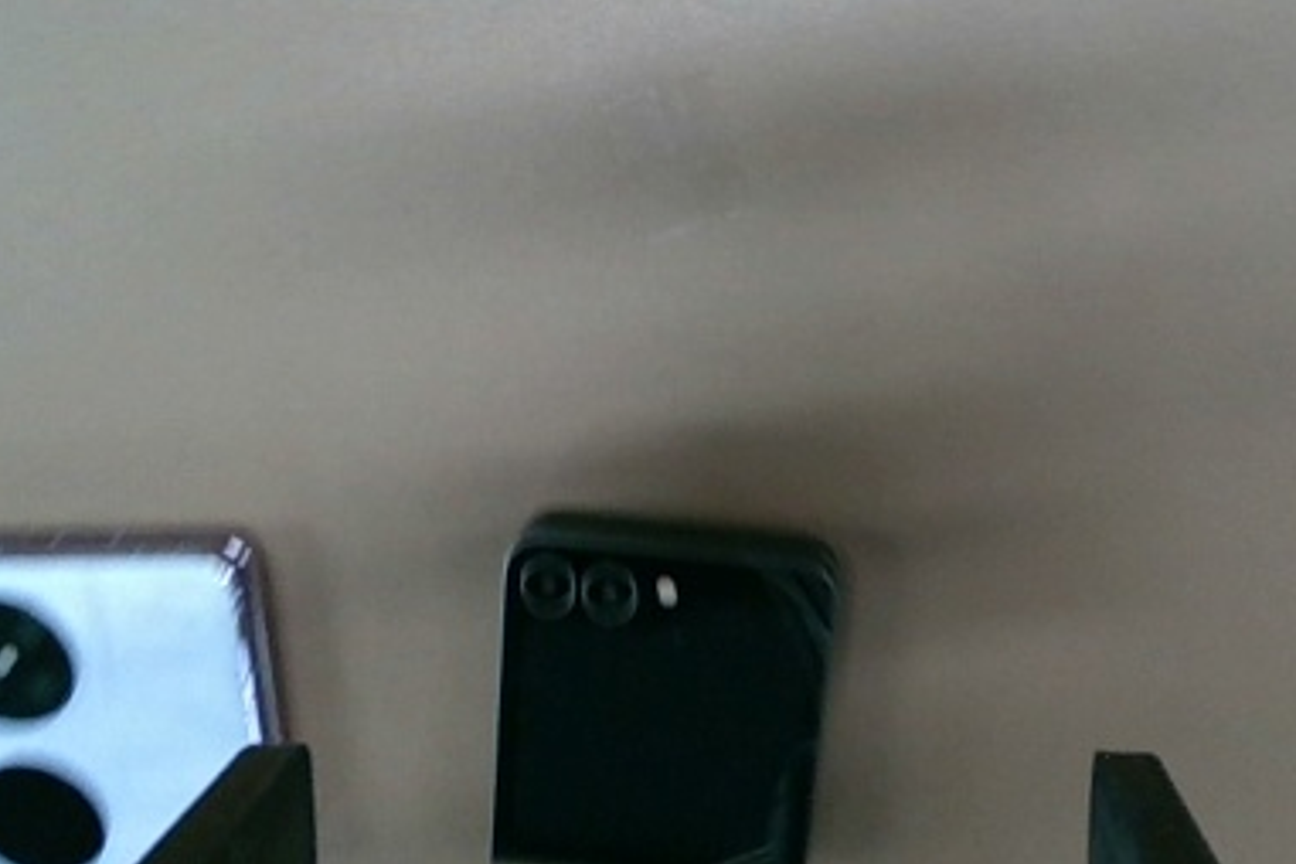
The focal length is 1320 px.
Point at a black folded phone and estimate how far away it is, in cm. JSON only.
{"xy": [661, 705], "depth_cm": 28.4}
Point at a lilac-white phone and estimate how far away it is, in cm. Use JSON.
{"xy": [96, 705], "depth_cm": 28.9}
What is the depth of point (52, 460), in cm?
29.3
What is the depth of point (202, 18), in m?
0.269
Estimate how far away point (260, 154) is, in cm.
27.5
